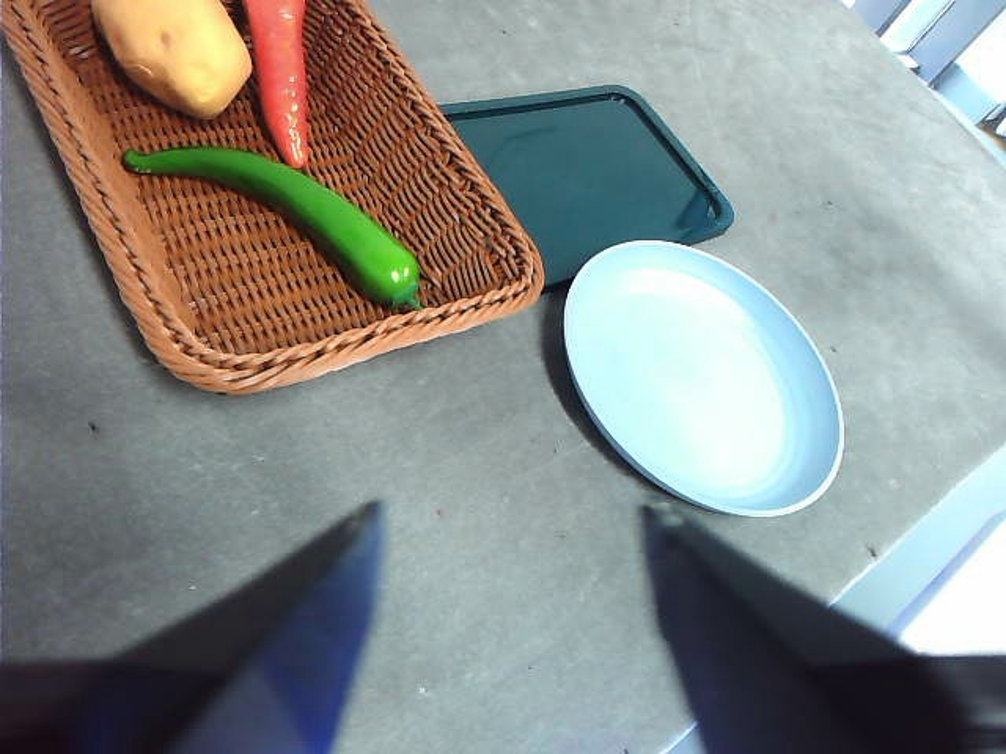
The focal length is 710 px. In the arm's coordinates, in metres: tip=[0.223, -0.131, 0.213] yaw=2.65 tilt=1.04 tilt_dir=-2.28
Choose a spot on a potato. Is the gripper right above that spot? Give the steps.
Potato: pixel (173, 51)
Going straight down, the gripper lands at: (344, 732)
Error right in the picture ≈ -0.139 m
Error up in the picture ≈ 0.294 m
Picture right, in the arm's axes = (cos(yaw), sin(yaw)) = (cos(2.65), sin(2.65)) = (-0.882, 0.472)
Picture up, in the arm's axes = (-sin(yaw), cos(yaw)) = (-0.472, -0.882)
Move = error right × picture right + error up × picture up = -0.139 × (-0.882, 0.472) + 0.294 × (-0.472, -0.882) = (-0.016, -0.325) m
Target = tip + move = (0.223, -0.131) + (-0.016, -0.325) = (0.207, -0.456) m
Distance to move = √((-0.016)² + (-0.325)²) = 0.325 m
Lined up (within 0.02 m)? 0.325 ≥ 0.02, so no
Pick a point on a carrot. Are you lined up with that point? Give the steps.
Carrot: pixel (279, 71)
Going straight down, the gripper lands at: (344, 732)
Error right in the picture ≈ -0.092 m
Error up in the picture ≈ 0.324 m
Picture right, in the arm's axes = (cos(yaw), sin(yaw)) = (cos(2.65), sin(2.65)) = (-0.882, 0.472)
Picture up, in the arm's axes = (-sin(yaw), cos(yaw)) = (-0.472, -0.882)
Move = error right × picture right + error up × picture up = -0.092 × (-0.882, 0.472) + 0.324 × (-0.472, -0.882) = (-0.072, -0.329) m
Target = tip + move = (0.223, -0.131) + (-0.072, -0.329) = (0.151, -0.460) m
Distance to move = √((-0.072)² + (-0.329)²) = 0.337 m
Lined up (within 0.02 m)? 0.337 ≥ 0.02, so no
